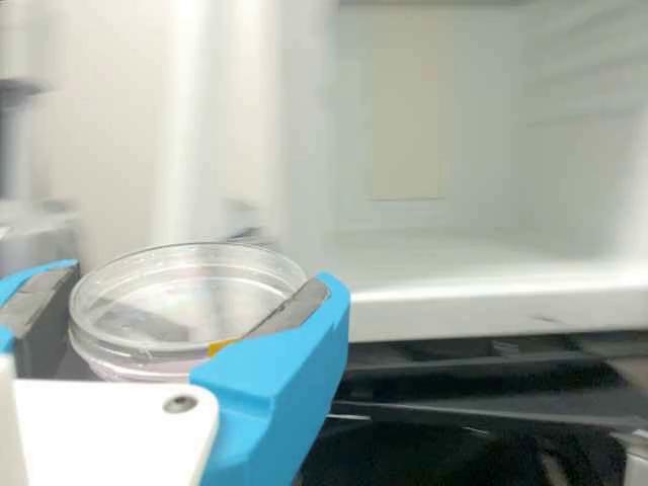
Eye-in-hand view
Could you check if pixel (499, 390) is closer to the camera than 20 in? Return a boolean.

True

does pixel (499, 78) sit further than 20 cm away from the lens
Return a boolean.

True

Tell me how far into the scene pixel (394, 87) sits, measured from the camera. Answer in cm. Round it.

I'd estimate 57 cm.

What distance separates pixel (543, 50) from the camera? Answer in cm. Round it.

50 cm from the camera.

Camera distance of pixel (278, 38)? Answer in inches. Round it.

12 in, roughly.

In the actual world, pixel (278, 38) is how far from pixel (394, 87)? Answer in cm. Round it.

roughly 31 cm

